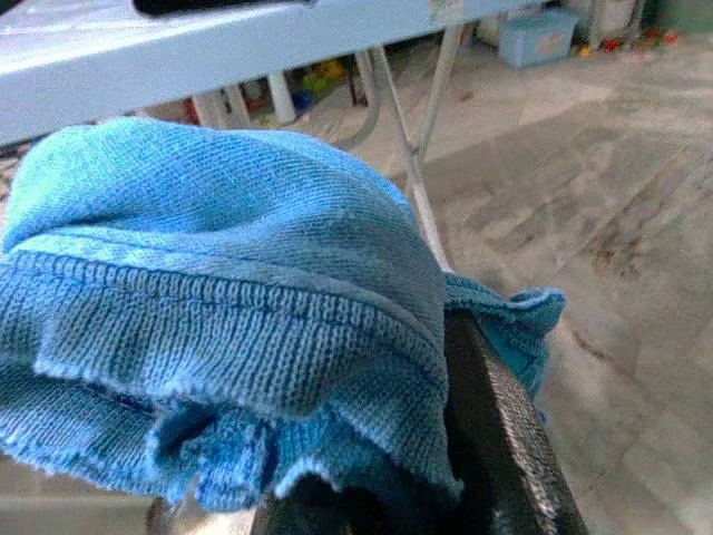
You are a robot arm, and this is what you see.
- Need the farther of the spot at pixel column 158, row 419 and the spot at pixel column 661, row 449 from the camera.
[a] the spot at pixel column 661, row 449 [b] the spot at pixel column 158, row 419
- [a]
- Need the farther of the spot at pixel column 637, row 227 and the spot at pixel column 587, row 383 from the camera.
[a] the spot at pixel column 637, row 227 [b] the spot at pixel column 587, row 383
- [a]
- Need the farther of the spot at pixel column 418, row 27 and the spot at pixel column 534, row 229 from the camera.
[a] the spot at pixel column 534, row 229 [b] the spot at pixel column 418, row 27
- [a]
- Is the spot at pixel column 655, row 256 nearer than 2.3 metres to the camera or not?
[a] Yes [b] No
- [a]
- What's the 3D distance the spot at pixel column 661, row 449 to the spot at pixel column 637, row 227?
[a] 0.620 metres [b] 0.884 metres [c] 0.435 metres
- [a]
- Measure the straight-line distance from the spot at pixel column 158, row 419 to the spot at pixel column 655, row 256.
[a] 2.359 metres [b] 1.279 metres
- [b]
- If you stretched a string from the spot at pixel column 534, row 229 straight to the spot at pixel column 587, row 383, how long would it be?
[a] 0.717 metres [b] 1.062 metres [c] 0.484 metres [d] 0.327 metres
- [c]
